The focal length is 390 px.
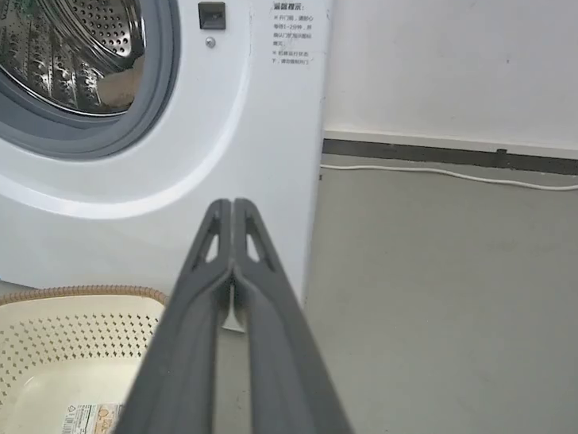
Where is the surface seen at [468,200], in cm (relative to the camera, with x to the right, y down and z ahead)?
(37.2, -3.8, 89.0)

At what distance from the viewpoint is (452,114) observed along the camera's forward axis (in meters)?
0.889

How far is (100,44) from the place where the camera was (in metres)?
0.650

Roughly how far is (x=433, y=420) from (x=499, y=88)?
0.637 meters

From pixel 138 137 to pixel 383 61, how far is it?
604 mm

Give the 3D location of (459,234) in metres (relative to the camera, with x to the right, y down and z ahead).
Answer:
(0.322, 0.031, 0.817)

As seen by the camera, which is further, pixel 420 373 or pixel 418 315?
pixel 418 315

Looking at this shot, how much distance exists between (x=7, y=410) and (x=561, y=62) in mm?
1106

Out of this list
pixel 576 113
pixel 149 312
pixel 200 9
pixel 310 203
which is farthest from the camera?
pixel 576 113

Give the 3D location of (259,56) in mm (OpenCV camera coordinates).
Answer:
(-24, -130, 305)

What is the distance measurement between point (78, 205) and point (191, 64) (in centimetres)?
26.5

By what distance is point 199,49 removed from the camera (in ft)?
1.070

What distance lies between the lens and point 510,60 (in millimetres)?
798

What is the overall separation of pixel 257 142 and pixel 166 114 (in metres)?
0.102

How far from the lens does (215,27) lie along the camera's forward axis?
0.312 m

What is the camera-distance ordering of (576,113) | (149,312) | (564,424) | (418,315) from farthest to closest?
1. (576,113)
2. (418,315)
3. (564,424)
4. (149,312)

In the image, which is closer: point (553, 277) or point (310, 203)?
point (310, 203)

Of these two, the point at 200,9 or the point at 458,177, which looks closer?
the point at 200,9

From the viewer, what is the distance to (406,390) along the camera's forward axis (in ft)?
1.949

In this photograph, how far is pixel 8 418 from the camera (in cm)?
49.6

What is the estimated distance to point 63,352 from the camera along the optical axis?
549mm

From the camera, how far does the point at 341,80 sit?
86.9 cm

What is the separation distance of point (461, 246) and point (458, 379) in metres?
0.269
